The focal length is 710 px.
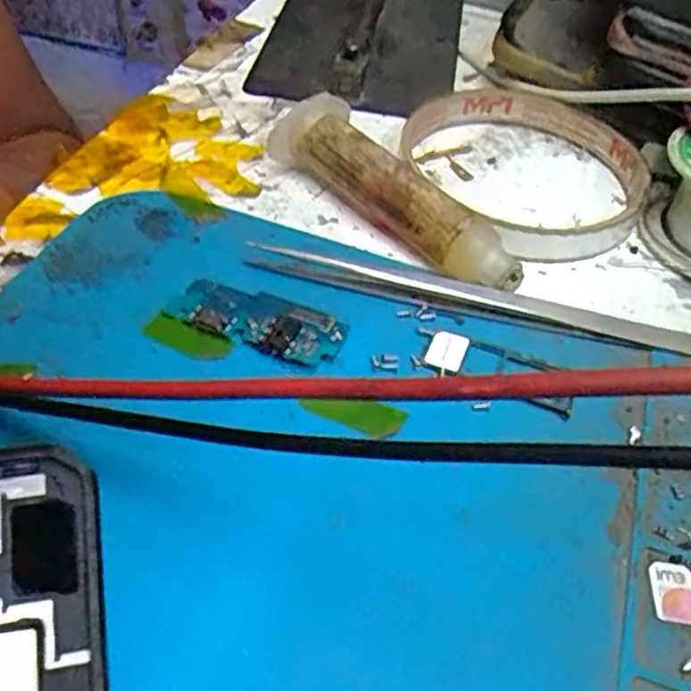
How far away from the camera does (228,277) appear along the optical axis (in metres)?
0.197

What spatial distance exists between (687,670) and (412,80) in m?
0.231

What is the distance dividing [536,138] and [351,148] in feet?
0.289

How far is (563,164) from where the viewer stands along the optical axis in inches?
10.14

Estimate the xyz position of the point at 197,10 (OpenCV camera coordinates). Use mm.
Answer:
(-295, -668, 1413)

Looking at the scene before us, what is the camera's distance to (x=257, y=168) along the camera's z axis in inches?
9.33

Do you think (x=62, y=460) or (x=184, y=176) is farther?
(x=184, y=176)

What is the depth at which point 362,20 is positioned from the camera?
308mm

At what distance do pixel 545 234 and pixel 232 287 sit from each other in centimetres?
9.2

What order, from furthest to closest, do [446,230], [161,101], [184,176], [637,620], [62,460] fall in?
[161,101] > [184,176] > [446,230] > [637,620] > [62,460]

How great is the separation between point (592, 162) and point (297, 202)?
111 mm

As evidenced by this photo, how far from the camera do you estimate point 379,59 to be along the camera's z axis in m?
0.298

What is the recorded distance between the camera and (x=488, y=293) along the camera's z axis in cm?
19.1

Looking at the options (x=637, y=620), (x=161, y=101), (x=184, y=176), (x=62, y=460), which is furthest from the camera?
(x=161, y=101)

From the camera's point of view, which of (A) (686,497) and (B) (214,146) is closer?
(A) (686,497)

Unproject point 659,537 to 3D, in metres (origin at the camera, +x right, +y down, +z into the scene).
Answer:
(0.067, 0.041, 0.151)

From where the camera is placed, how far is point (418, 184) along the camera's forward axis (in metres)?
0.207

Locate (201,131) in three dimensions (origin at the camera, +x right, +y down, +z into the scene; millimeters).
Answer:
(-51, -75, 250)

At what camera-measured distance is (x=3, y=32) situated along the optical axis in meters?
0.330

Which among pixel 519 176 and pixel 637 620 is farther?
pixel 519 176

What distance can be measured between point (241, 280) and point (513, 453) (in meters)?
0.108

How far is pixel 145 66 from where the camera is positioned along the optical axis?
5.078ft

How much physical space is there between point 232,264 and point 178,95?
0.343 feet
